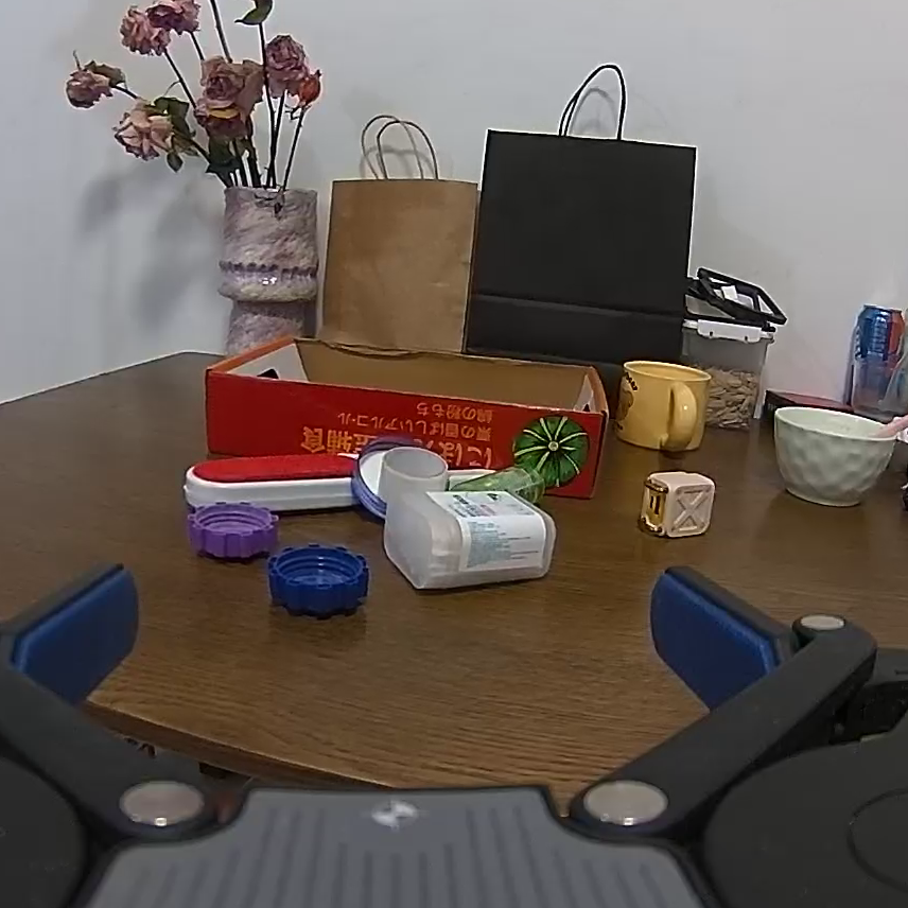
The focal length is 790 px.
If the red cardboard box seen at 292,393 is the reference, is the blue cap seen at 316,580 farther from the camera or closer? Closer
Must the red cardboard box seen at 292,393 go left or right to be in the horizontal centre of the picture? Right
Is the blue cap seen at 316,580 too big across to fit between gripper fingers set to 25 mm? (yes/no) Yes
The location of the purple cap seen at 233,527: how do I move the red cardboard box seen at 292,393 there, using the camera's left/right, up/down and forward/back? Roughly is fine. Left: 12 mm, then down: 78 mm, then back: 179 mm
For the red cardboard box seen at 292,393 to reach the blue cap seen at 316,580, which vertical direction in the image does it need to move? Down
